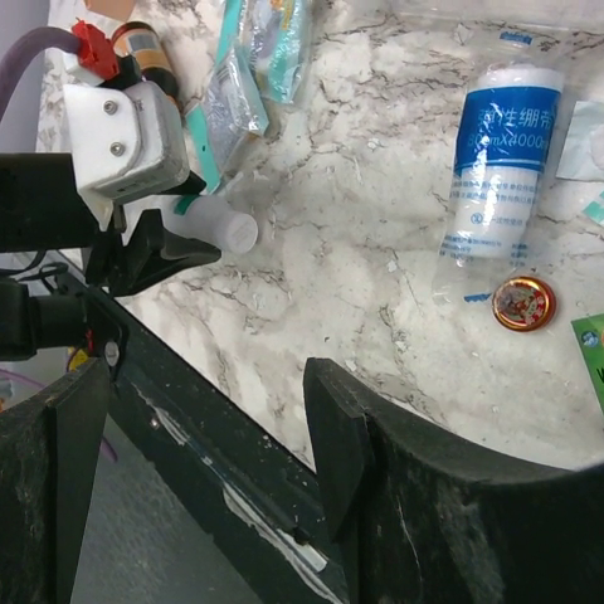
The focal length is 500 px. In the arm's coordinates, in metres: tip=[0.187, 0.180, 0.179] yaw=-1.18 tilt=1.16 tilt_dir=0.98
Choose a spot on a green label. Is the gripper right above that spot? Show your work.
Green label: pixel (602, 334)
Spot straight below the gripper: (464, 336)
Gap right in the picture ≈ 0.064 m
Gap up in the picture ≈ 0.006 m
Picture right, in the arm's axes = (cos(yaw), sin(yaw)) = (cos(-1.18), sin(-1.18)) = (0.381, -0.925)
Picture up, in the arm's axes = (-sin(yaw), cos(yaw)) = (0.925, 0.381)
Move = gap right × picture right + gap up × picture up = 0.064 × (0.381, -0.925) + 0.006 × (0.925, 0.381) = (0.030, -0.057) m
Target = tip + move = (0.187, 0.180) + (0.030, -0.057) = (0.217, 0.123) m
Length of the move = √(0.030² + (-0.057)²) = 0.064 m
Lined up (within 0.02 m)? 0.064 ≥ 0.02, so no
